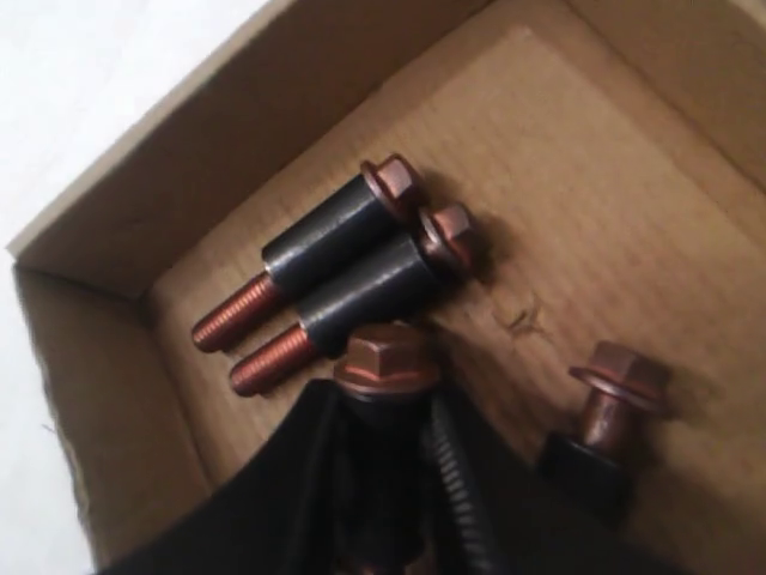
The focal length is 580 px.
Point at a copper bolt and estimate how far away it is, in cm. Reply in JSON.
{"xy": [628, 382], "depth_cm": 11.3}
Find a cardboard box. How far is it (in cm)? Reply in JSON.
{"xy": [596, 126], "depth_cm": 14.2}
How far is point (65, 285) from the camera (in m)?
0.161
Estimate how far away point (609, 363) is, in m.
0.118
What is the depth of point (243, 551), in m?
0.063
